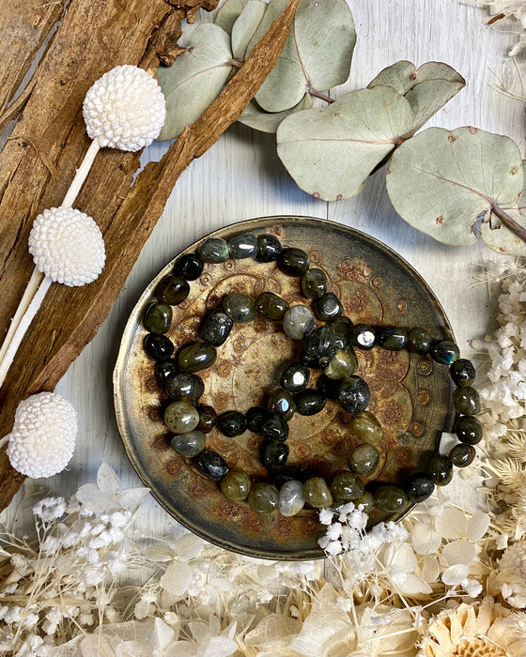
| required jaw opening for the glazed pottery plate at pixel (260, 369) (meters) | 0.115 |
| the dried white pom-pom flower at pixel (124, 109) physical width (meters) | 0.026 |
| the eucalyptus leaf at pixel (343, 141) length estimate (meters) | 0.045 |
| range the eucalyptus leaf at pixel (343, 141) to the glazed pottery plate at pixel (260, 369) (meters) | 0.080 |
